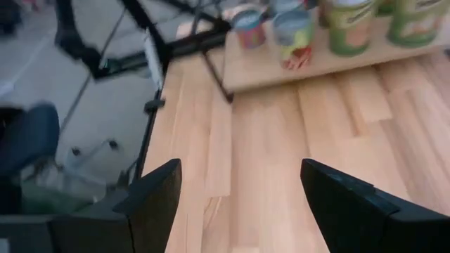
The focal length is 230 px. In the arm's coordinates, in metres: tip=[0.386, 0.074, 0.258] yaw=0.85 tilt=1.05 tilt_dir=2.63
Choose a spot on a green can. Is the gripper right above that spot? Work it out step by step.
Green can: pixel (419, 14)
Spot straight below the gripper: below the picture
Gap right in the picture ≈ 0.234 m
Gap up in the picture ≈ 0.278 m
Picture right, in the arm's axes = (cos(yaw), sin(yaw)) = (cos(0.85), sin(0.85)) = (0.660, 0.751)
Picture up, in the arm's axes = (-sin(yaw), cos(yaw)) = (-0.751, 0.660)
Move = gap right × picture right + gap up × picture up = 0.234 × (0.660, 0.751) + 0.278 × (-0.751, 0.660) = (-0.054, 0.359) m
Goal = tip + move = (0.386, 0.074) + (-0.054, 0.359) = (0.332, 0.433) m
Length of the move = √((-0.054)² + 0.359²) = 0.363 m
Lined up (within 0.02 m)? 0.363 ≥ 0.02, so no
